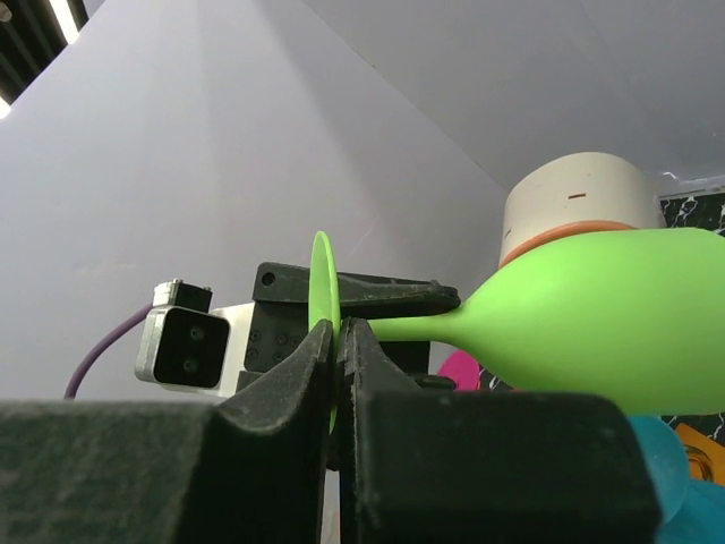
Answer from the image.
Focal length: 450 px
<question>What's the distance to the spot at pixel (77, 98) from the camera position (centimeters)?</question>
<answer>73.6 cm</answer>
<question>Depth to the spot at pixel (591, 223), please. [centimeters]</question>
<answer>55.8 cm</answer>
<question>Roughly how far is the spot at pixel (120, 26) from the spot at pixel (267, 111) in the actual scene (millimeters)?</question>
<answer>277 mm</answer>
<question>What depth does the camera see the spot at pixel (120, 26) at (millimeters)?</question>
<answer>756 mm</answer>
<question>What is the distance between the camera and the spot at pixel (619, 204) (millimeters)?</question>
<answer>578 mm</answer>
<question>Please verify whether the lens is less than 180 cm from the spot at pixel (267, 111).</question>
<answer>yep</answer>
